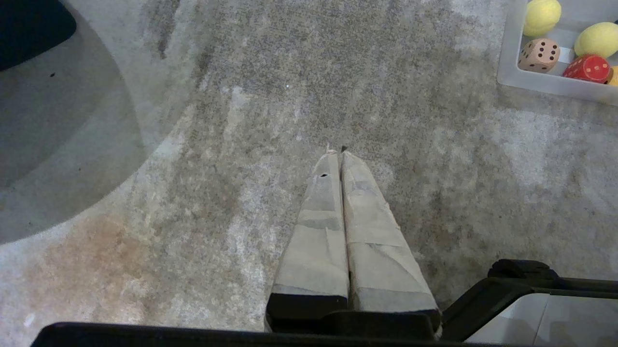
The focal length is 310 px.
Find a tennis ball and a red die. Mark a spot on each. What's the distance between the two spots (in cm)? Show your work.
Tennis ball: at (541, 17), depth ≈ 55.5 cm
Red die: at (586, 69), depth ≈ 54.8 cm
Offset in the image plane ≈ 12.2 cm
Depth offset = 55.5 − 54.8 = 0.7 cm
Distance = √(offset in the image plane² + depth offset²) = √(12.2² + 0.7²) = 12.2 cm
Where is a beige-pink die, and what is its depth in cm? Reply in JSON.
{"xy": [539, 56], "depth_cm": 55.9}
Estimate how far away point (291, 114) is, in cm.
61.4
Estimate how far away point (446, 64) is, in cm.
61.3
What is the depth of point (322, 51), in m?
0.623
